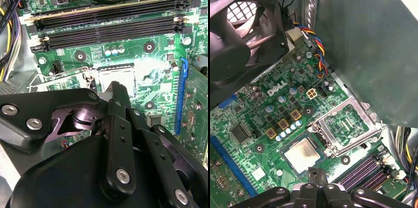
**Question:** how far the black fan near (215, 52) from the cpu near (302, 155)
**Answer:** 5.7 inches.

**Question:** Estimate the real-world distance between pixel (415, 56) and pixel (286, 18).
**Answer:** 3.3 inches.

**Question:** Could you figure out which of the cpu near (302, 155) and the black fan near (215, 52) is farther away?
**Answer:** The cpu.

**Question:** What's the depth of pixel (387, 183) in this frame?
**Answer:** 7.7 inches.

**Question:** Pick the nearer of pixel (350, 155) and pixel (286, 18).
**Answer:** Pixel (286, 18).

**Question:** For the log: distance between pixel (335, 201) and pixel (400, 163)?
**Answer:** 6.3 inches.

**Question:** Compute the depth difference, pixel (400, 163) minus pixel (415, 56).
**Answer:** 5.0 inches.

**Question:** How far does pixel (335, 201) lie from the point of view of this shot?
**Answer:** 3.5 inches.

